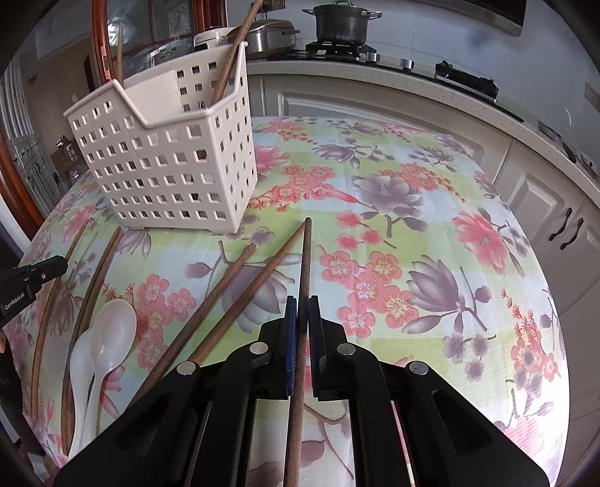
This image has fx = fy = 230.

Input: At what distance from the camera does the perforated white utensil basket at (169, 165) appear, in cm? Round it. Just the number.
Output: 14
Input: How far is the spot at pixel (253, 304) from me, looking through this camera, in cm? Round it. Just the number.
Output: 15
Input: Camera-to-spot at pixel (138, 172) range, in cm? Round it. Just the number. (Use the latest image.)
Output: 14
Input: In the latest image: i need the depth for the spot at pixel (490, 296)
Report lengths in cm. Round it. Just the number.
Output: 15
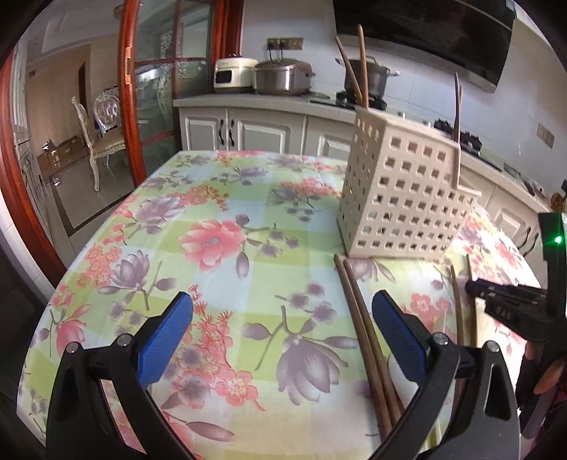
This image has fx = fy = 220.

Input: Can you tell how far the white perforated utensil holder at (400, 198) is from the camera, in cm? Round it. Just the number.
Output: 18
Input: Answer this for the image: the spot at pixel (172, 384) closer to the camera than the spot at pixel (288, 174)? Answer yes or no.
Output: Yes
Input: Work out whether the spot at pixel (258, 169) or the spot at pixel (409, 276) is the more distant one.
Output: spot at pixel (258, 169)
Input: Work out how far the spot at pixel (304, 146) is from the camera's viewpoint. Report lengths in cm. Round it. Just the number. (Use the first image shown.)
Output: 30
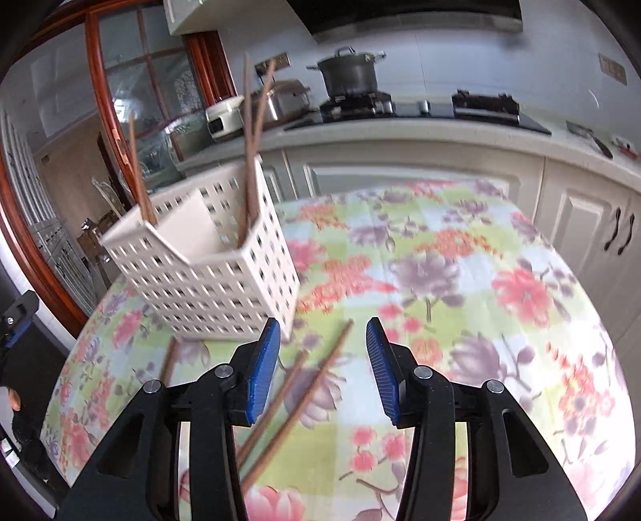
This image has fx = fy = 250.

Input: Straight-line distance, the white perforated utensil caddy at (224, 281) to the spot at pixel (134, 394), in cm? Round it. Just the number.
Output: 20
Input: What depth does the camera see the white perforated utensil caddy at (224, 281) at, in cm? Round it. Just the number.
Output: 17
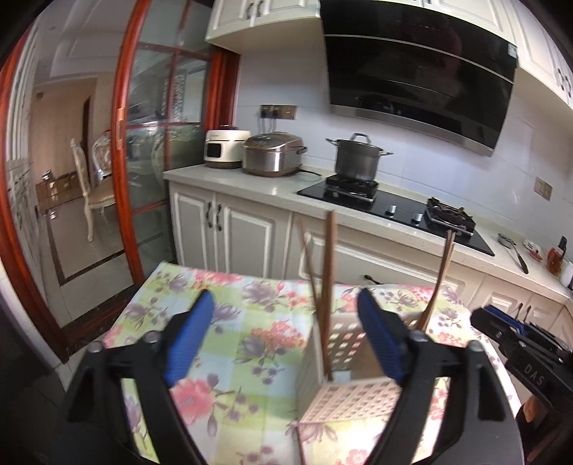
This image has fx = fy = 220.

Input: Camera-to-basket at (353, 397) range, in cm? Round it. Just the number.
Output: 17
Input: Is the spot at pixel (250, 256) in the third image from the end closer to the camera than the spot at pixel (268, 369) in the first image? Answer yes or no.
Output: No
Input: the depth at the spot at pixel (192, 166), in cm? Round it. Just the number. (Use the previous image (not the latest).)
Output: 103
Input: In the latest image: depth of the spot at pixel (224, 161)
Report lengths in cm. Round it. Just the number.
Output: 112
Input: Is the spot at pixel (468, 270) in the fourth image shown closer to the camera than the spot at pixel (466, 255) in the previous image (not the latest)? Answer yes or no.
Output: No
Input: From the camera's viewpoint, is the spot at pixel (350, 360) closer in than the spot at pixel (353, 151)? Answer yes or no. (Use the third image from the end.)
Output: Yes
